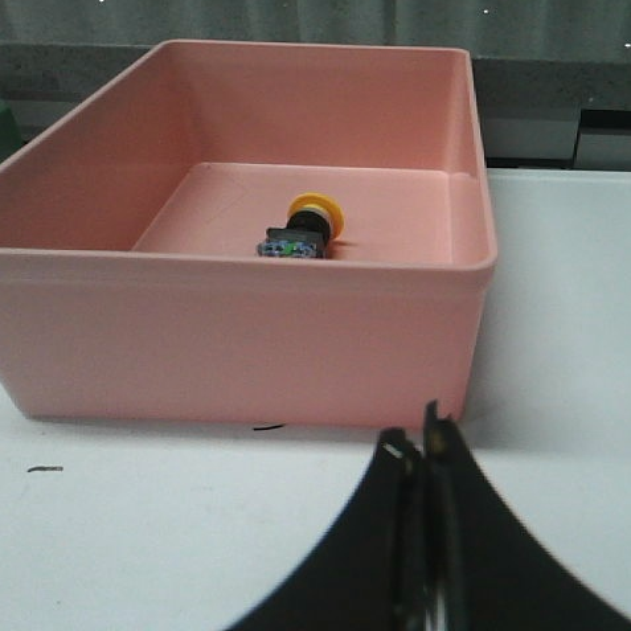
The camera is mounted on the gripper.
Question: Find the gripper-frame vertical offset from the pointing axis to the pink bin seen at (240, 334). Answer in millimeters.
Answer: 41 millimeters down

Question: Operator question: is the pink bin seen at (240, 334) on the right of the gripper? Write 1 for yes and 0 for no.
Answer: 0

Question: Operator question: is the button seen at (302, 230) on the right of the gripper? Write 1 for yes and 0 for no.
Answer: 0

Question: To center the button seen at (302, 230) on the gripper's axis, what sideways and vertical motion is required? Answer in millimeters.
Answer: 71 millimeters left / 32 millimeters down

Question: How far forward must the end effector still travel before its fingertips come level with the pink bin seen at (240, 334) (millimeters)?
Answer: approximately 156 millimeters

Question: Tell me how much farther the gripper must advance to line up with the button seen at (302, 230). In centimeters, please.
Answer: approximately 29.4 centimeters

